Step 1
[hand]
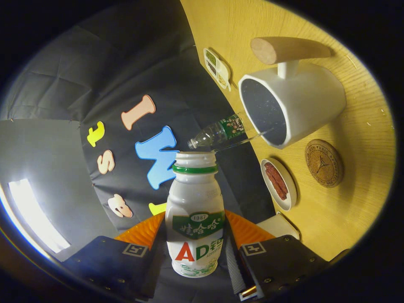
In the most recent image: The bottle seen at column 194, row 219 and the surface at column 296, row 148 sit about 22.2 centimetres from each other.
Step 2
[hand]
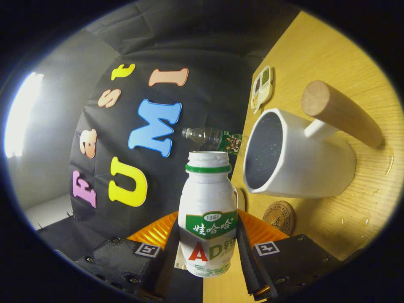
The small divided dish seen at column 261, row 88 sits 41.3 centimetres from the camera.
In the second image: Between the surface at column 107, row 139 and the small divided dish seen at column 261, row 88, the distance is 97.8 centimetres.
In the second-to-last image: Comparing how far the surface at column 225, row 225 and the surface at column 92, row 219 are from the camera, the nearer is the surface at column 225, row 225.
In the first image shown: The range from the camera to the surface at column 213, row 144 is 37.5 centimetres.
